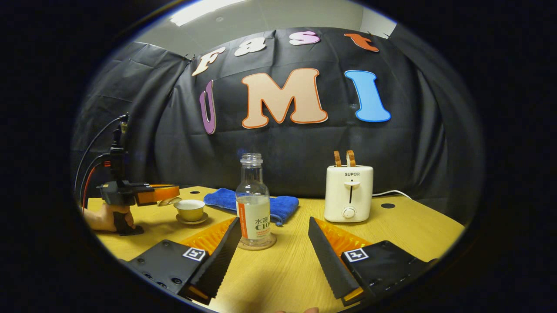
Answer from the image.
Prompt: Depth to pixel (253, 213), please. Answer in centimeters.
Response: 23.2 cm.

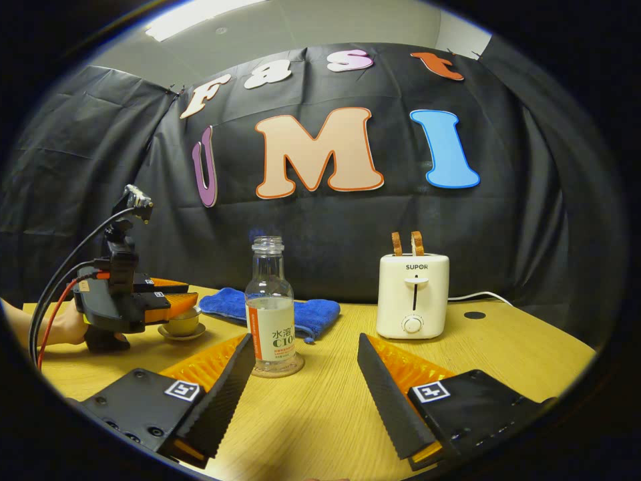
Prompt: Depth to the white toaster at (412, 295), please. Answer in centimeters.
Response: 32.4 cm.

